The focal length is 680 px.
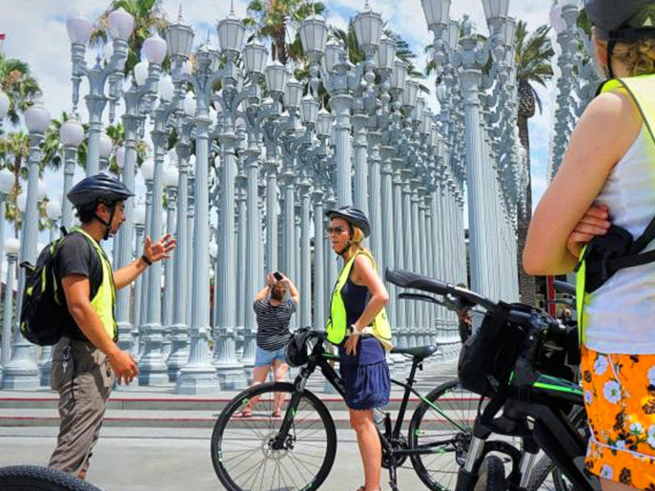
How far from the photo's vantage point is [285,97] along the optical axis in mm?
14033

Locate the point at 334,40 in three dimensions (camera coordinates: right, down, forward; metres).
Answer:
(0.13, -3.90, 12.93)

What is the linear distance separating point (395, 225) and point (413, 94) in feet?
10.4

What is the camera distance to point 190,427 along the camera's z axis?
8.84 metres

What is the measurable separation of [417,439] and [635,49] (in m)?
3.48

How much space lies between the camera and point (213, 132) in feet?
49.3

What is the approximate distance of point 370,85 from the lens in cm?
1200

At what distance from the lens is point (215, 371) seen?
444 inches

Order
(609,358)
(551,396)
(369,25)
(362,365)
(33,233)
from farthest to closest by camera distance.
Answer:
(33,233) → (369,25) → (362,365) → (551,396) → (609,358)

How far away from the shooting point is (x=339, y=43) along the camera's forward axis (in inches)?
489

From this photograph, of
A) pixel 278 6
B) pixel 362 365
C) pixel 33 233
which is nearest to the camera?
pixel 362 365

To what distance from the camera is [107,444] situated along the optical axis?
755 centimetres

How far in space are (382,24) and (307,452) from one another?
8.09m

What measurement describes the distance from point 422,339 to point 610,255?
13.8 m

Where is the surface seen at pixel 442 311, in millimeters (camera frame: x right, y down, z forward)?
(3953, 2249, 23158)

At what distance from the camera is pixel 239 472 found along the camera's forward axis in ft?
15.9

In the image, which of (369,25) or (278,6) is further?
(278,6)

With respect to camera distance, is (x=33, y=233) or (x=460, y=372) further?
(x=33, y=233)

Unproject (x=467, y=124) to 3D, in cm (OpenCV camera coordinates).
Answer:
(205, -178, 984)

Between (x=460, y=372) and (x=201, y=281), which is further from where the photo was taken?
(x=201, y=281)

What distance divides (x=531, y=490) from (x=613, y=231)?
94cm

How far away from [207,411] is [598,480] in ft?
28.1

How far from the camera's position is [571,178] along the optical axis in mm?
1480
